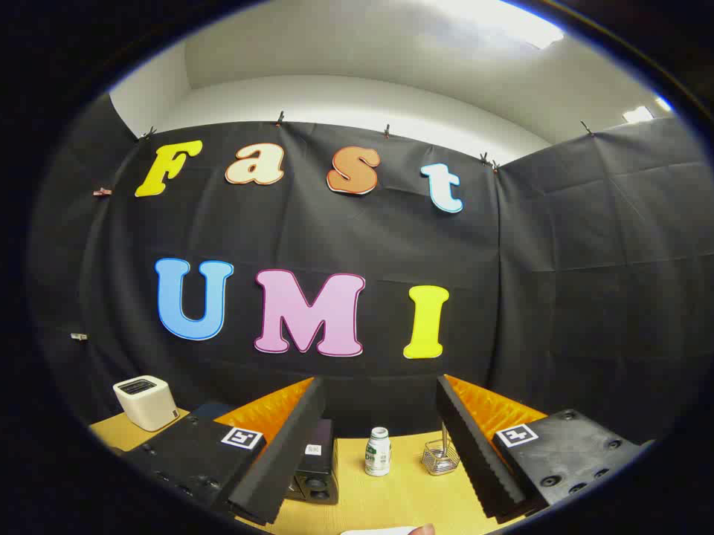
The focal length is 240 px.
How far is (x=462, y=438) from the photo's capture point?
0.072 meters

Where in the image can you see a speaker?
(315, 475)

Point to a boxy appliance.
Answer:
[145, 402]

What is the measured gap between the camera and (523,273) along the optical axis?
839 millimetres

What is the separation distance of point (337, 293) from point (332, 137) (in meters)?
0.788

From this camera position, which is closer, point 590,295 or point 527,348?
point 590,295

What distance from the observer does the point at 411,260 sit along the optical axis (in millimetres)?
886

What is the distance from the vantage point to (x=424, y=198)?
0.958 metres

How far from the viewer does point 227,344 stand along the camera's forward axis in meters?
0.700

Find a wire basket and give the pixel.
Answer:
(440, 458)

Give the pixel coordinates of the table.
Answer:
[392, 498]

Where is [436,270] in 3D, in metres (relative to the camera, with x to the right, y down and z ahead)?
(0.305, 0.010, 0.897)

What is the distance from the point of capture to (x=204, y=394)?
2.067 ft

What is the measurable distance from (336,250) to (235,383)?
0.646 m

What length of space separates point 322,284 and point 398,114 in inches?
49.02

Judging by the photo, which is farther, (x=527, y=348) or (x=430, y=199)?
(x=430, y=199)

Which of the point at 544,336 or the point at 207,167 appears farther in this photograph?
the point at 207,167

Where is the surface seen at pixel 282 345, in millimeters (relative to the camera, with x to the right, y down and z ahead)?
(-251, 290, 736)

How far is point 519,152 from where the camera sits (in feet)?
4.258

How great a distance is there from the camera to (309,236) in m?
0.834

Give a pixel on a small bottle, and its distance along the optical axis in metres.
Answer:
(378, 452), 0.372 metres

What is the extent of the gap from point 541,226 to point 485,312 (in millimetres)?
493
